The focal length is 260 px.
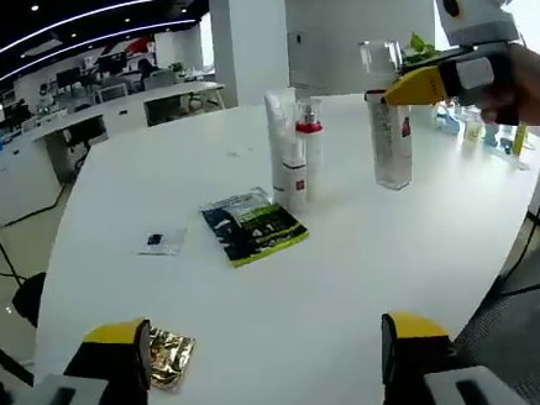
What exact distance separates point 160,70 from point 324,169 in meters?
3.457

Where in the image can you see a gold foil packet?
(164, 356)

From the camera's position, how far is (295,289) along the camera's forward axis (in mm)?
283

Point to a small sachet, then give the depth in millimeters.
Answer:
(158, 242), 364 millimeters

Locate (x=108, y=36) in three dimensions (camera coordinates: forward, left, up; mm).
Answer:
(4051, 3543, 3674)

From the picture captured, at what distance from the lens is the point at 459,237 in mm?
328

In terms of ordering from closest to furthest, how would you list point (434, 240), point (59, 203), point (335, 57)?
point (434, 240), point (59, 203), point (335, 57)

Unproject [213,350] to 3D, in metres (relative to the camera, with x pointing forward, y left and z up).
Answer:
(0.221, 0.054, -0.144)

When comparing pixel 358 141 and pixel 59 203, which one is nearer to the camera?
pixel 358 141

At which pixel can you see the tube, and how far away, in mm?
(282,151), 368 mm

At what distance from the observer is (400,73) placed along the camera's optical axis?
0.537 feet

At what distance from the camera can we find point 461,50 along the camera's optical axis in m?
0.166

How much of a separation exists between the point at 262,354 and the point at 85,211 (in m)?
0.463

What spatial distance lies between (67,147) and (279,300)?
11.081ft

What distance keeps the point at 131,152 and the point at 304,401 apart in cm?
80.3

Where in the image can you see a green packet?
[253, 226]

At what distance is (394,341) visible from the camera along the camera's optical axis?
80mm

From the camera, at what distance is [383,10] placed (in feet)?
6.785

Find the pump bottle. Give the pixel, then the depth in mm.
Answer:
(308,146), 390 mm

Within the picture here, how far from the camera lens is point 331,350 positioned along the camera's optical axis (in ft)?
0.704

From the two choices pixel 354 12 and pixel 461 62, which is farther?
pixel 354 12

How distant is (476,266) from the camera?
0.273m

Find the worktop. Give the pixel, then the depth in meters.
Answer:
(375, 272), 0.294 meters
